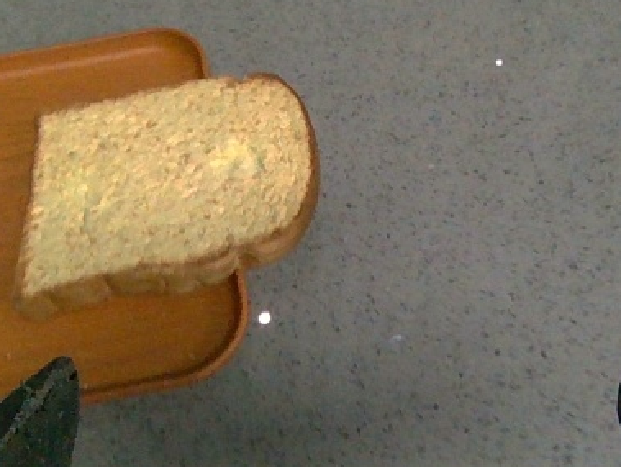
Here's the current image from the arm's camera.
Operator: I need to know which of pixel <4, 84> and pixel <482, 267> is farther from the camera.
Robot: pixel <4, 84>
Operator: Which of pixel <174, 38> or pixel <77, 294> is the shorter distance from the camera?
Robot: pixel <77, 294>
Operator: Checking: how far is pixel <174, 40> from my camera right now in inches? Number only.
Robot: 15.5
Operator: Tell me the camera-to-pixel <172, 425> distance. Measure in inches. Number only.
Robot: 10.7
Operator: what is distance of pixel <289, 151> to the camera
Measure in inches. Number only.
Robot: 12.1
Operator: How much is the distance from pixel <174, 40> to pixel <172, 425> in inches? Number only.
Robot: 9.2
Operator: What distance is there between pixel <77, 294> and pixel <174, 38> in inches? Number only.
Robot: 7.1
